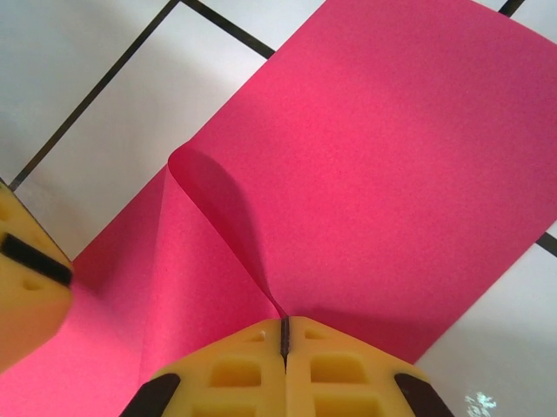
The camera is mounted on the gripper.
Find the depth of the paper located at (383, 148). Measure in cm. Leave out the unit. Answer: 10.2
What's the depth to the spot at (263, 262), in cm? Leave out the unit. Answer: 10.3
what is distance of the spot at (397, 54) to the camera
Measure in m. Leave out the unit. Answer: 0.107
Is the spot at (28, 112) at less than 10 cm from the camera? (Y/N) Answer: N.
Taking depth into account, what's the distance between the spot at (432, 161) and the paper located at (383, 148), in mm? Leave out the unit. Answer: 14
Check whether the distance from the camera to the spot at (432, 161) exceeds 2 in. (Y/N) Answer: Y.
